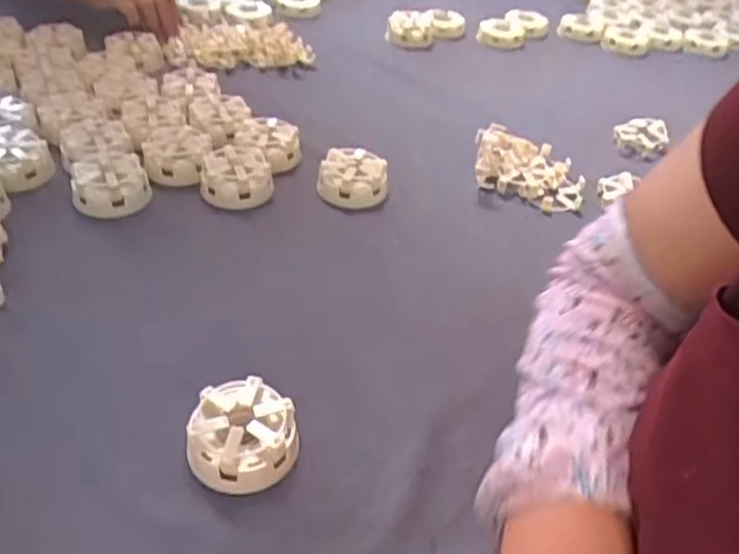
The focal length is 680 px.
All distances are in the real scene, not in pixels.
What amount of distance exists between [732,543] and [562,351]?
0.132 metres

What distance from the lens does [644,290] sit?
1.254ft

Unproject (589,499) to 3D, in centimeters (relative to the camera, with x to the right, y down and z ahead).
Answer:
(10.1, 10.2, 31.4)

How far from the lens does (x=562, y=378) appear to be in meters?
0.367

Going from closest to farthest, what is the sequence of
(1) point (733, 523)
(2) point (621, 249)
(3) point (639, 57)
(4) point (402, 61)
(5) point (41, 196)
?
(1) point (733, 523) < (2) point (621, 249) < (5) point (41, 196) < (4) point (402, 61) < (3) point (639, 57)

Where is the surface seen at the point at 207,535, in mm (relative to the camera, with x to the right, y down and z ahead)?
(-91, 145, 383)

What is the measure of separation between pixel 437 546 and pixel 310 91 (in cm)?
67.7

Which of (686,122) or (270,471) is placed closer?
(270,471)

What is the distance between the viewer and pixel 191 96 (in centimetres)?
75.1

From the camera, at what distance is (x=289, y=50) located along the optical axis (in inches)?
35.30

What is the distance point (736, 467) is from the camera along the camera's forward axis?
0.276 meters

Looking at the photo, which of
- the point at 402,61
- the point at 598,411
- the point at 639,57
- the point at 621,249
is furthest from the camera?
the point at 639,57

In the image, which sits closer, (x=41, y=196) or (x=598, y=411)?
(x=598, y=411)

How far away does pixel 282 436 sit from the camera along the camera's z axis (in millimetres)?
407

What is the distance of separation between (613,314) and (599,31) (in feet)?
2.591

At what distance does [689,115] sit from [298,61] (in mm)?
608

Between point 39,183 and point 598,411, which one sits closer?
point 598,411

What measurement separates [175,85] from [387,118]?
0.280 metres

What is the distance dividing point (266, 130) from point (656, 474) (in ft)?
1.673

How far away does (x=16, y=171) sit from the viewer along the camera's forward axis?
629mm

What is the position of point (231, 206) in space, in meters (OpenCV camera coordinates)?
(-0.129, -0.066, 0.638)

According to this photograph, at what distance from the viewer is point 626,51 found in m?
1.005

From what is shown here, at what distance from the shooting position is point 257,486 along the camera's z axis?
1.339 feet
